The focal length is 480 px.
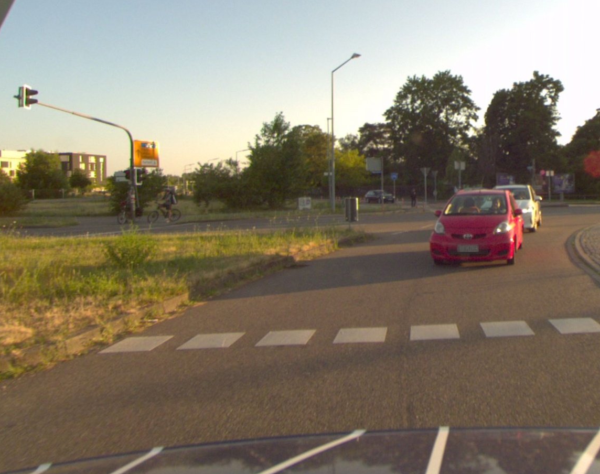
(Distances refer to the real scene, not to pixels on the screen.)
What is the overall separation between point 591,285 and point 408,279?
314cm

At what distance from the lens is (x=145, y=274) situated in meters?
9.77

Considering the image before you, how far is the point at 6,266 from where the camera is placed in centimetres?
1115

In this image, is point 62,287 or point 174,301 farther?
point 62,287

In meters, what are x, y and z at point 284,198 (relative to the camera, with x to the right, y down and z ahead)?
(-0.83, -3.07, 40.33)

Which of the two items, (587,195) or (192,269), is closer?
(192,269)

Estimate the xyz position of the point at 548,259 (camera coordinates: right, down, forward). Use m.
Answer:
(5.35, 0.56, 9.46)

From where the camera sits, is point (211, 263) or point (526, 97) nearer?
point (211, 263)

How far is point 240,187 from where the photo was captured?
121 ft

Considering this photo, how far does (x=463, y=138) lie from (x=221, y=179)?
156ft

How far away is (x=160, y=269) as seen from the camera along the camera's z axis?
10.3m

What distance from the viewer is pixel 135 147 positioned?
29931 mm

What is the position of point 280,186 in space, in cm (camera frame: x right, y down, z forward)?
(-110, -396, 3923)

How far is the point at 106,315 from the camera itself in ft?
22.5

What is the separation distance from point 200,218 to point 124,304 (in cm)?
2367

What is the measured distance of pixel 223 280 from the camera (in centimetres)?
880

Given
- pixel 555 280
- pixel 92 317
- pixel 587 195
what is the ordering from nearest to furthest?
pixel 92 317 < pixel 555 280 < pixel 587 195

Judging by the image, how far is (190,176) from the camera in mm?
72089

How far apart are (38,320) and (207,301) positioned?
193 cm

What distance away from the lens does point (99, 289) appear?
8.13 metres

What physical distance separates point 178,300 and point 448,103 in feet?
220

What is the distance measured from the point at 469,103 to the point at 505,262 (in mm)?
69819

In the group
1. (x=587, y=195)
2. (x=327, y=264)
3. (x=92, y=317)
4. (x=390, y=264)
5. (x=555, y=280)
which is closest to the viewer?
(x=92, y=317)
